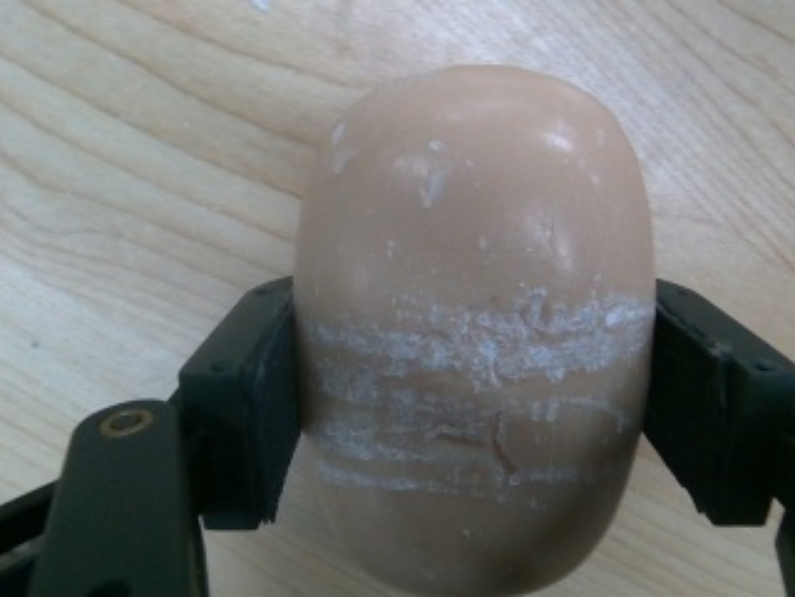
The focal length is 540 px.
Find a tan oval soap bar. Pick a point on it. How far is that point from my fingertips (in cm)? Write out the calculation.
Where the fingertips would meet: pixel (479, 329), depth: about 11.2 cm
Tan oval soap bar: pixel (475, 267), depth: about 6.9 cm
Forward = object depth - fingertip depth = 6.9 - 11.2 = -4.3 cm
Right of the fingertips: about -0.4 cm
Down from the fingertips: about -1.0 cm
Straight-line distance = sqrt(forward^2 + right^2 + down^2) = sqrt((-4.3)^2 + (-0.4)^2 + (-1.0)^2) = 4.4 cm
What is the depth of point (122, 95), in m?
0.104
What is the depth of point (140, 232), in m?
0.111
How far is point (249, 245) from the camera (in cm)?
11.2
